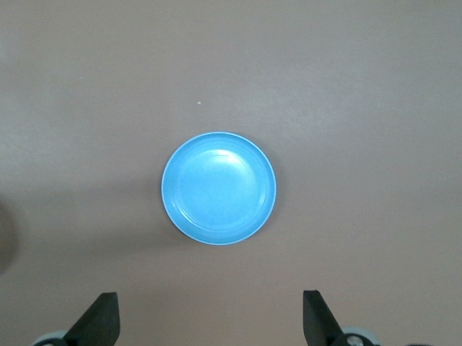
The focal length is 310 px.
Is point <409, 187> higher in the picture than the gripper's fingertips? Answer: Yes
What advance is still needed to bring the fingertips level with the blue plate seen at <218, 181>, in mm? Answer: Roughly 394 millimeters
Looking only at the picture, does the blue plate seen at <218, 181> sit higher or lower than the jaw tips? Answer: Higher
